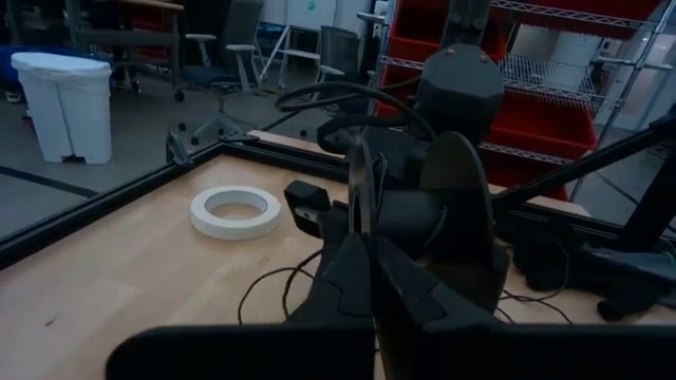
- Of the spot at pixel x=277, y=306 and the spot at pixel x=169, y=186, which has the smaller depth?
- The spot at pixel x=277, y=306
- Say which is nearer to the lens: the spot at pixel x=304, y=148 or the spot at pixel x=100, y=159.
- The spot at pixel x=304, y=148
- camera to the spot at pixel x=466, y=81 distance pls
Answer in cm.
- 25.5 centimetres
- Roughly how far is the spot at pixel x=169, y=186 from the spot at pixel x=277, y=306 in the actual scene? Answer in cm.
- 28.8 centimetres
- Camera distance of the spot at pixel x=327, y=27? Answer in cm.
- 317.2 centimetres
- What is the Euclidean distance between the spot at pixel x=304, y=148 and the spot at pixel x=100, y=159? Answer in cm.
- 217.7 centimetres
- Guess how far the spot at pixel x=232, y=333 is from the lens. Answer in cm.
- 3.5 centimetres
